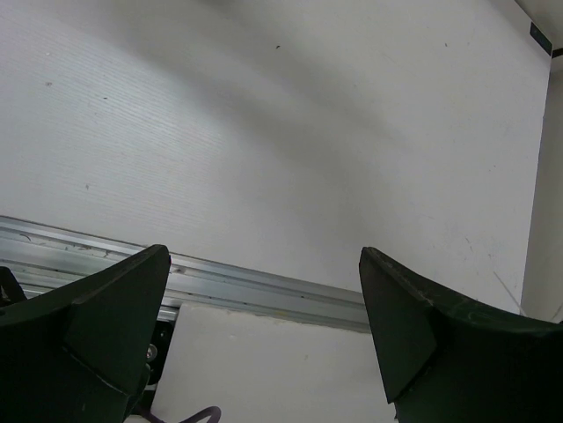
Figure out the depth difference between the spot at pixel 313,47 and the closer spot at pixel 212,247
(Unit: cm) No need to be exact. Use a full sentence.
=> Seen from the camera, the spot at pixel 313,47 lies further off than the spot at pixel 212,247 by about 7 centimeters.
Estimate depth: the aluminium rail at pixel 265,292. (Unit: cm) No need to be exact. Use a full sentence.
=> The z-distance from the camera to the aluminium rail at pixel 265,292 is 45 centimeters.
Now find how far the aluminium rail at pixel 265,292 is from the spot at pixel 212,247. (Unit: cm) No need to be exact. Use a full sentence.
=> The 3D distance between the spot at pixel 212,247 and the aluminium rail at pixel 265,292 comes to 9 centimeters.
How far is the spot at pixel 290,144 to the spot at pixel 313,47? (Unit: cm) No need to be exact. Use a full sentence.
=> The straight-line distance between the spot at pixel 290,144 and the spot at pixel 313,47 is 15 centimeters.
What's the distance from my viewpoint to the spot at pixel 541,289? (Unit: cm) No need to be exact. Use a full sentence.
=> The distance between the lens and the spot at pixel 541,289 is 78 centimeters.
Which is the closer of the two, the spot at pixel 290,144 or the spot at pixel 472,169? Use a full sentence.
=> Between the spot at pixel 290,144 and the spot at pixel 472,169, the lens is nearest to the spot at pixel 290,144.
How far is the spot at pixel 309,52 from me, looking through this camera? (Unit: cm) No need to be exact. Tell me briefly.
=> The depth of the spot at pixel 309,52 is 49 centimeters.
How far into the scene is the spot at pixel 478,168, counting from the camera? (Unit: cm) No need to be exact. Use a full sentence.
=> By my estimate, the spot at pixel 478,168 is 69 centimeters from the camera.
